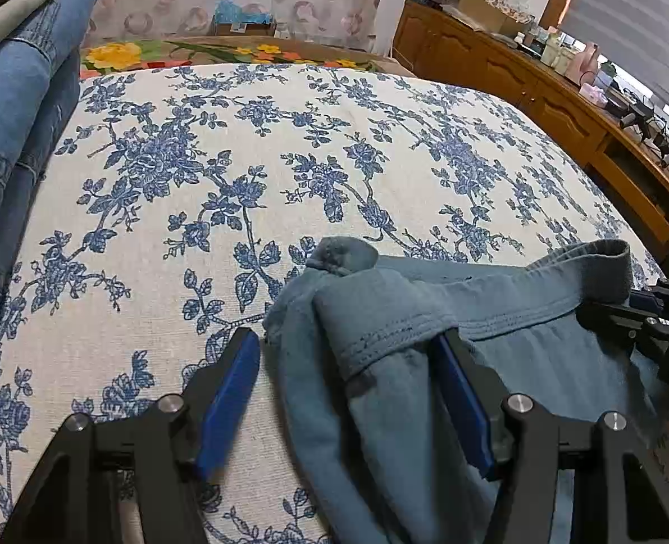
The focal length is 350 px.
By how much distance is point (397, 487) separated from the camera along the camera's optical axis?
0.293 ft

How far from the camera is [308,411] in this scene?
0.348 feet

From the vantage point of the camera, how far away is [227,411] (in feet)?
0.28

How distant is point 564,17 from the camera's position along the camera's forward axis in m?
1.15

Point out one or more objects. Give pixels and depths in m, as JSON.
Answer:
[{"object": "blue floral cover", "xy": [249, 166], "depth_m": 0.188}]

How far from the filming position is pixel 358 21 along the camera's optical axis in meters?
1.63

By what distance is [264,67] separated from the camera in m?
0.28

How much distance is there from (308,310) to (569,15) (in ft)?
6.88

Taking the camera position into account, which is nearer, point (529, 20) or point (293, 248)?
point (293, 248)

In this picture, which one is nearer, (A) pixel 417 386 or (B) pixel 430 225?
(A) pixel 417 386

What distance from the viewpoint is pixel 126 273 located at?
0.13 metres

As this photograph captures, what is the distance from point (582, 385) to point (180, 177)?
23.9 cm

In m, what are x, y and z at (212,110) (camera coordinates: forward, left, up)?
(0.216, 0.088, 0.113)

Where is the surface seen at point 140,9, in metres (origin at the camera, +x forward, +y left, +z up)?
(1.175, 1.030, 1.319)

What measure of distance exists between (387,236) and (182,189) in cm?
11.2

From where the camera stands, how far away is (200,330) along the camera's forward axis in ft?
0.41

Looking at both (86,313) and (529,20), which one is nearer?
(86,313)

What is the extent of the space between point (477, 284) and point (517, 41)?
1.78 m
